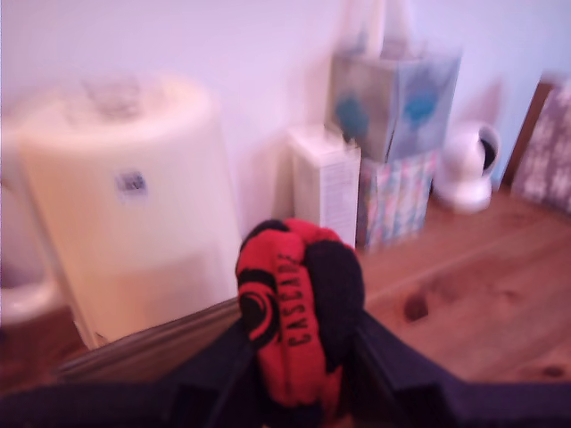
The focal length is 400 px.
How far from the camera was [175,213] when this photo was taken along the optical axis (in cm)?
28.7

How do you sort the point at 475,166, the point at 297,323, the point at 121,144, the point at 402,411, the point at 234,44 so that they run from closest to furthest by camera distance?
the point at 402,411, the point at 297,323, the point at 121,144, the point at 234,44, the point at 475,166

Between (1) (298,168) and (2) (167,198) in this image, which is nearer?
(2) (167,198)

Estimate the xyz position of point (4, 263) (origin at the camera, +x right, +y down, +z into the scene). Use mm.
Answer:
(-269, 44, 384)

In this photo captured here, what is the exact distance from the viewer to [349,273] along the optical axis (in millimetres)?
98

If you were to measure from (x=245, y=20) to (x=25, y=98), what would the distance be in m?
0.225

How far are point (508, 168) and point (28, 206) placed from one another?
0.658 metres

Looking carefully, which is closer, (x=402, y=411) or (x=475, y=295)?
(x=402, y=411)

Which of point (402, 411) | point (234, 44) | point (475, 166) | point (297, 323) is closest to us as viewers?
point (402, 411)

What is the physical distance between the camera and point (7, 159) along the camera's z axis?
27.6 centimetres

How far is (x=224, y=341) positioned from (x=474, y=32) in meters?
0.588

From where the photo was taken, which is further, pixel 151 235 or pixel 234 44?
pixel 234 44

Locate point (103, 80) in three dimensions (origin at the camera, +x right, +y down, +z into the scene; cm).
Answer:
(-17.8, -13.2, 38.9)

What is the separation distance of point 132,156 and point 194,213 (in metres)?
0.060

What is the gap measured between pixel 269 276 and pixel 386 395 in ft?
0.117

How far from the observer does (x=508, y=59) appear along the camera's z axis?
1.941 feet

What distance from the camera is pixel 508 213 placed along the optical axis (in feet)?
2.005

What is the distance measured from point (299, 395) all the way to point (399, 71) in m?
0.373

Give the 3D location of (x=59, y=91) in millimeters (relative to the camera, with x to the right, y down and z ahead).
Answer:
(-215, -119, 380)

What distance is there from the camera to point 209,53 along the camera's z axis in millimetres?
420

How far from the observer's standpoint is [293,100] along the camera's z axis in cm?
48.9

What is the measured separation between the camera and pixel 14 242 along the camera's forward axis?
37.4cm

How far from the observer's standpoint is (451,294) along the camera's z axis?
0.472 meters
